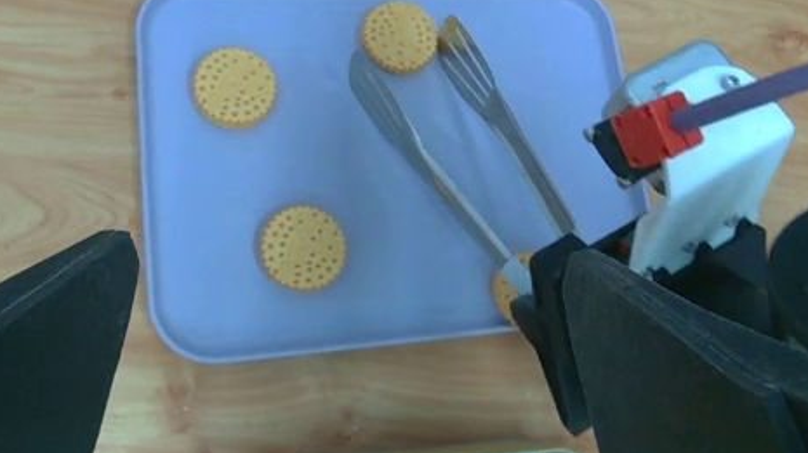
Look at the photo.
Ignore everything else; how wide is the cookie at (303, 243), in centimetres?
Approx. 4.7cm
Depth of the cookie at (303, 243) from the viewer, in centimetres?
Approx. 41.8cm
the depth at the lilac tray, in centimetres?
Approx. 43.9cm
